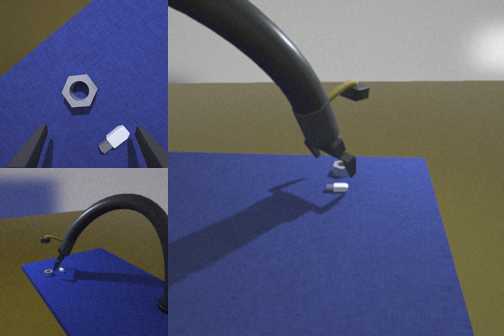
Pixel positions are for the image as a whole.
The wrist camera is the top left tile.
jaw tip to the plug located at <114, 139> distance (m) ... 0.042
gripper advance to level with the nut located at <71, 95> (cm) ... 3.5
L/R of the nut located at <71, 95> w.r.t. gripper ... left
